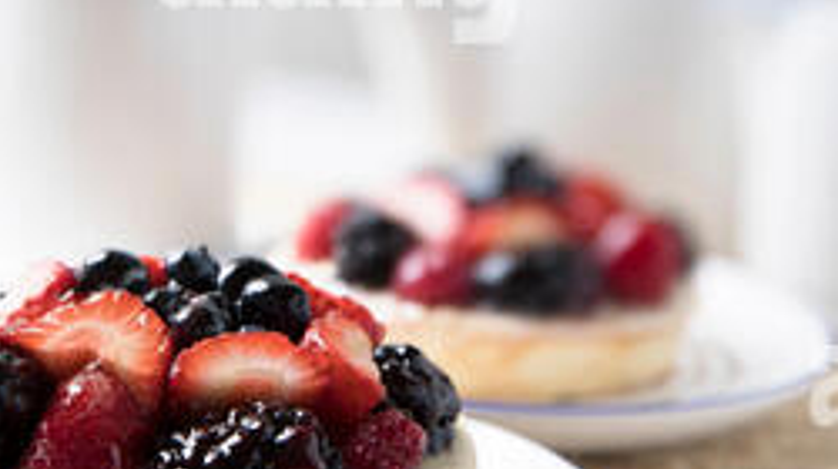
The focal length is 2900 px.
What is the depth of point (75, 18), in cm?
69.9
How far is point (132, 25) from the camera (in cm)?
70.1
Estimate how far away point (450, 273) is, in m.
0.610
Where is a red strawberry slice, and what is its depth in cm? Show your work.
Location: (102, 340)
Endpoints: (8, 329), (169, 356)
Size in the image = √((169 − 8)² + (356 − 329)²) = 163 px
True size ≈ 2.7 cm
Depth = focal length × true size ÷ size in the image = 2900 × 2.7 ÷ 163 = 48.0 cm
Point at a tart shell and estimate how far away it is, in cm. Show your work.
Location: (527, 343)
Endpoints: (273, 259), (675, 363)
Size in the image = √((675 − 273)² + (363 − 259)²) = 415 px
True size ≈ 8.6 cm
Depth = focal length × true size ÷ size in the image = 2900 × 8.6 ÷ 415 = 60.1 cm
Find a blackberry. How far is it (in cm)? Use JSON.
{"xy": [246, 463], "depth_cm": 46.2}
